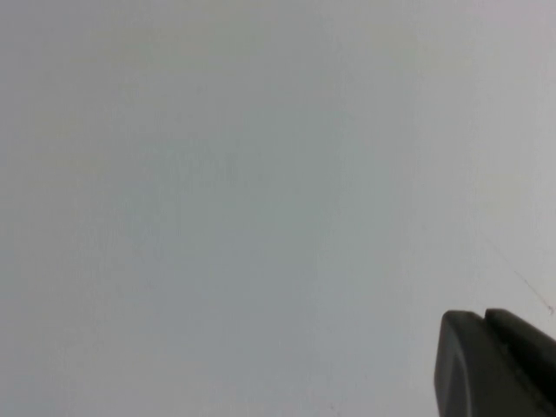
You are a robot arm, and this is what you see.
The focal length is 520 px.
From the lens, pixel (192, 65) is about 0.487 metres away.
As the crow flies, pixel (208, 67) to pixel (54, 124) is 0.153 metres.
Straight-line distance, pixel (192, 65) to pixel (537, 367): 0.447 metres.
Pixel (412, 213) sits 0.522 metres from the camera.
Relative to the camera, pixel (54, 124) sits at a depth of 0.490 metres.
